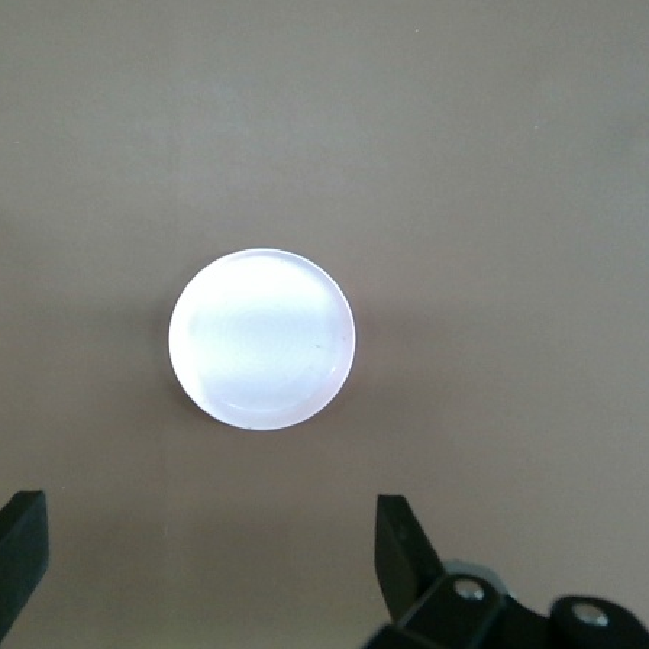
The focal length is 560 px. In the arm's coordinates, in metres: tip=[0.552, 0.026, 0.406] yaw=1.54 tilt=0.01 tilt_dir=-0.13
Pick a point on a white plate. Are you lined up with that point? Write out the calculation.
White plate: at (261, 323)
Spot straight below the gripper: (240, 311)
Gap right in the picture ≈ 0.021 m
Gap up in the picture ≈ -0.013 m
Picture right, in the arm's axes = (cos(yaw), sin(yaw)) = (cos(1.54), sin(1.54)) = (0.031, 1.000)
Picture up, in the arm's axes = (-sin(yaw), cos(yaw)) = (-1.000, 0.031)
Move = gap right · picture right + gap up · picture up = 0.021 · (0.031, 1.000) + (-0.013) · (-1.000, 0.031) = (0.014, 0.021) m
Goal = tip + move = (0.552, 0.026) + (0.014, 0.021) = (0.566, 0.047) m
Length of the move = √(0.014² + 0.021²) = 0.025 m
Lined up (within 0.02 m)? 0.025 ≥ 0.02, so no
